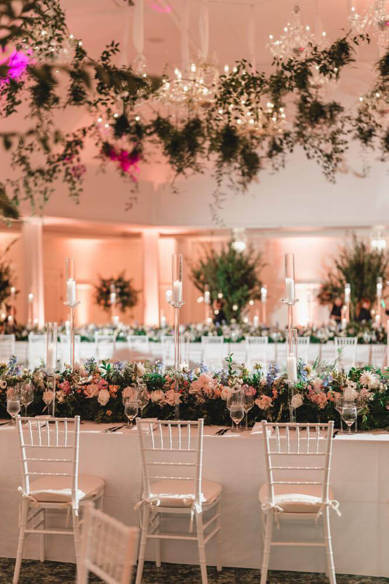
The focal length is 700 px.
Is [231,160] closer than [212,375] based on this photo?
No

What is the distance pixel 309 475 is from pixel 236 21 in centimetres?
739

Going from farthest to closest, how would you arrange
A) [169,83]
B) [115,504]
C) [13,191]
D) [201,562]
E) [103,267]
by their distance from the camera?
[103,267]
[13,191]
[169,83]
[115,504]
[201,562]

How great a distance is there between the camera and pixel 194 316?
16266mm

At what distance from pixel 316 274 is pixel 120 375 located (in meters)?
10.8

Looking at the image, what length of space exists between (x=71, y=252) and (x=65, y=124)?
6.60 m

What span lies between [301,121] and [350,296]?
3738 millimetres

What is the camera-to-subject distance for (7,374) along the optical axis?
5.26 m

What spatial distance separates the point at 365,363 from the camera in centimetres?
931

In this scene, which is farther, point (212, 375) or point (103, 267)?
point (103, 267)

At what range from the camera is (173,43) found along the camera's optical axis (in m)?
10.7

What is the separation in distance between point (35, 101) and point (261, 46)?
135 inches

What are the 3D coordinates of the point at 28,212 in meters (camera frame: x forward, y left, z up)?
(11.99, 2.85, 1.36)

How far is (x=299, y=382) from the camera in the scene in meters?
4.63

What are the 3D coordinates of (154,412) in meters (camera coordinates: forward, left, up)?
(4.84, 0.28, -0.83)

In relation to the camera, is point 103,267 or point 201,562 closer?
point 201,562

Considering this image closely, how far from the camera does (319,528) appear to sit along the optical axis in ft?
13.8

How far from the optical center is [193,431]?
450 cm

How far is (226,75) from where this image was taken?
9.83m

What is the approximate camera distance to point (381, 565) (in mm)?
4086

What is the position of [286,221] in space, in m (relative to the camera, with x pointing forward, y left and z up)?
(13.86, -1.82, 1.40)

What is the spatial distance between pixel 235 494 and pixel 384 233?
11059mm

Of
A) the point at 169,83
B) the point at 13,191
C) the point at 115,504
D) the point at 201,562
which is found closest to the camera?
the point at 201,562
